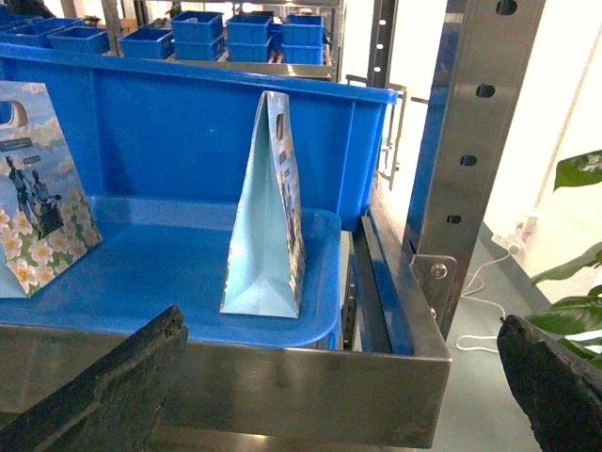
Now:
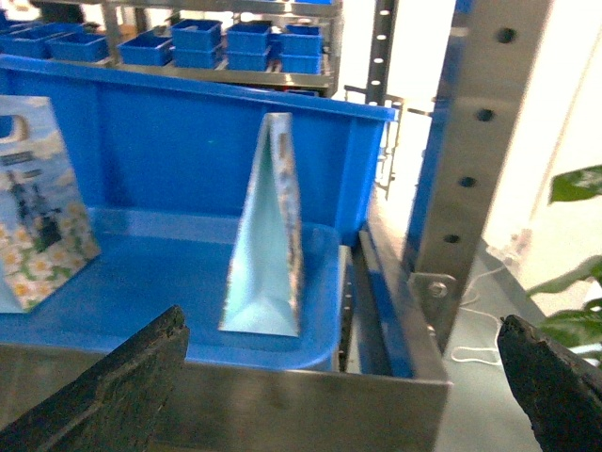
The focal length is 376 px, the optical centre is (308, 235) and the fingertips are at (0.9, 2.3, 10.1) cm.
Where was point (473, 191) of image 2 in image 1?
[473, 170]
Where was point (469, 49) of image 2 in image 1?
[468, 21]
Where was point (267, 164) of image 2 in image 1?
[264, 145]
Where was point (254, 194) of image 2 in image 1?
[251, 175]
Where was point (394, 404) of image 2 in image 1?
[396, 382]
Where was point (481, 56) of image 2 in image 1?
[480, 27]
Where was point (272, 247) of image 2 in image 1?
[271, 229]
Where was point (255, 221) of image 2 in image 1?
[253, 204]
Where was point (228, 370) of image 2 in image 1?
[228, 348]
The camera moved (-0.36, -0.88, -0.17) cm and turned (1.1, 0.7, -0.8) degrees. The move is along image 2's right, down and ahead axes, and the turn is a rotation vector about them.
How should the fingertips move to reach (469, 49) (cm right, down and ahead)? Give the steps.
Same point in image 1: (468, 21)
Lens distortion: small
Without the rotation = (468, 21) rotated by (-1.1, -0.7, 0.8) degrees = (464, 34)
Disparity in y = 34 - 49 = -15 px
Pixels from centre = 34 - 235 = -201 px
Depth = (focal length × move down - pixels from centre × move ahead) / disparity = (376 × (-0.88) - (-201) × (-0.17)) / (-15) = (-330.88 - 34.17) / (-15) = -365.05 / (-15) = 24.3 cm
Right of the camera ≈ 10.5 cm
Down from the camera ≈ -12.2 cm
Offset = (right, down, depth) - fingertips = (10.5, -12.2, 24.3) - (0.9, 2.3, 10.1) = (9.6, -14.5, 14.2) cm
If I closed now, would that point be between the fingertips? no
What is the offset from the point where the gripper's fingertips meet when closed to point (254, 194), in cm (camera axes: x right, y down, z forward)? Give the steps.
Same point in image 1: (251, 175)
Lens distortion: small
Without the rotation = (251, 175) rotated by (-1.1, -0.7, 0.8) degrees = (247, 181)
Disparity in y = 181 - 194 = -13 px
Pixels from centre = 181 - 235 = -54 px
Depth = (focal length × move down - pixels from centre × move ahead) / disparity = (376 × (-0.88) - (-54) × (-0.17)) / (-13) = (-330.88 - 9.18) / (-13) = -340.06 / (-13) = 26.2 cm
Right of the camera = (x - centre x) × depth / focal length = (254 - 308) × 26.2 / 376 = -3.8 cm
Down from the camera = (y - centre y) × depth / focal length = (194 - 235) × 26.2 / 376 = -2.9 cm
Offset = (right, down, depth) - fingertips = (-3.8, -2.9, 26.2) - (0.9, 2.3, 10.1) = (-4.7, -5.2, 16.1) cm
If I closed now, would that point be between the fingertips? no
